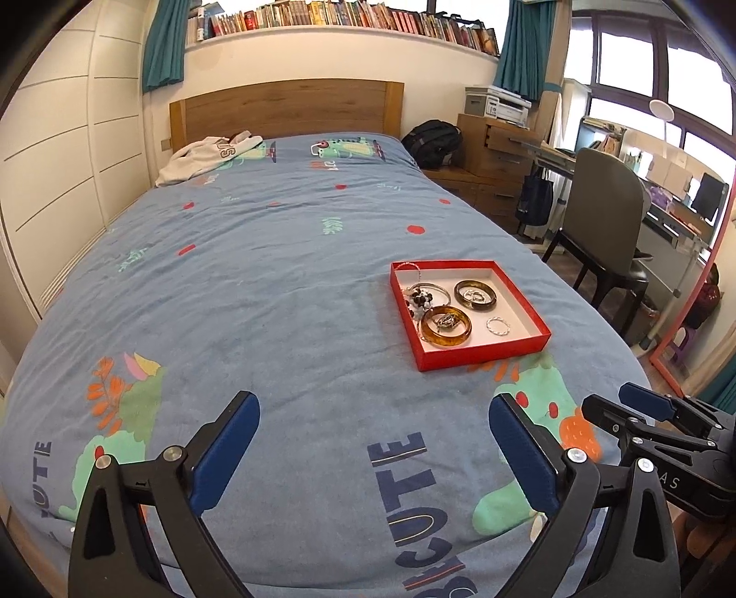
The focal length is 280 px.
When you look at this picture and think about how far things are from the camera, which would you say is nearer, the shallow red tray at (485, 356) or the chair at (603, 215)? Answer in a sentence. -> Comparing the shallow red tray at (485, 356) and the chair at (603, 215), the smaller distance from the camera belongs to the shallow red tray.
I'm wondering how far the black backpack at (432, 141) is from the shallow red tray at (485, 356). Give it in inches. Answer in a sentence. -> A string stretched from the shallow red tray at (485, 356) to the black backpack at (432, 141) would measure 65.2in.
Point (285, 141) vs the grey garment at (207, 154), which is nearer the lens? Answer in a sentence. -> In the depth comparison of point (285, 141) and the grey garment at (207, 154), the closer one is the grey garment at (207, 154).
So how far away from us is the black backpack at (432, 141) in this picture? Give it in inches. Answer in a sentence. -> The distance from the camera to the black backpack at (432, 141) comes out to 60.0in.
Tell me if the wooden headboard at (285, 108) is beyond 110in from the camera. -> no
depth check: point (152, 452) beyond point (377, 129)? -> no
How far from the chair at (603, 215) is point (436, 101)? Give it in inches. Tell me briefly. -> Straight-line distance, point (436, 101) to the chair at (603, 215): 56.1in.
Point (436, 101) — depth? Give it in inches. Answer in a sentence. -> The depth at point (436, 101) is 61.3in.
